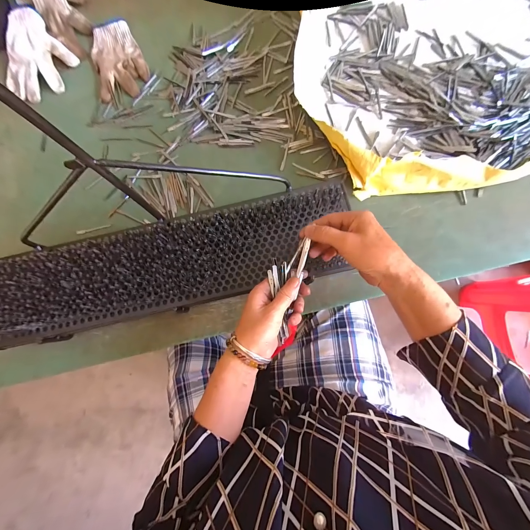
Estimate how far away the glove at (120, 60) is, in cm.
53.2
